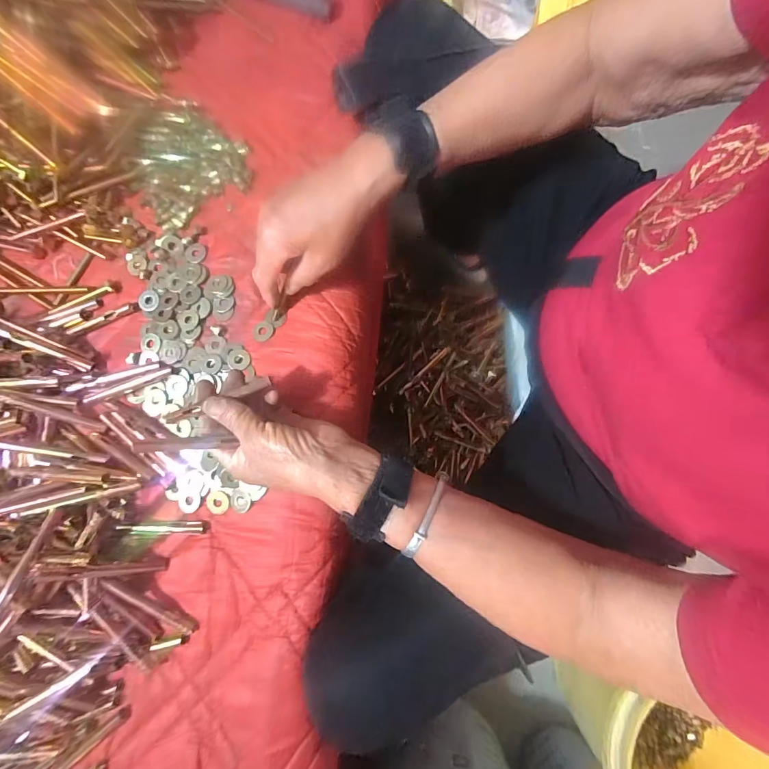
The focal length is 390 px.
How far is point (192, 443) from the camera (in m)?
0.289
